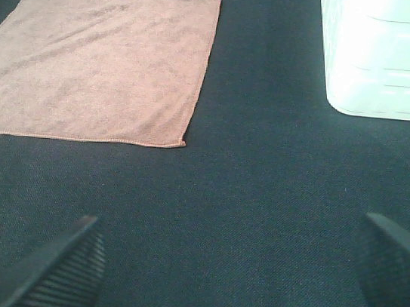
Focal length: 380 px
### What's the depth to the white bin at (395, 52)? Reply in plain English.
0.377 m, roughly.

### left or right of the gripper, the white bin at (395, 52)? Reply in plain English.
Right, no doubt.

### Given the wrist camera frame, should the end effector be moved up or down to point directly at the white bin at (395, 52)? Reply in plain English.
Go up.

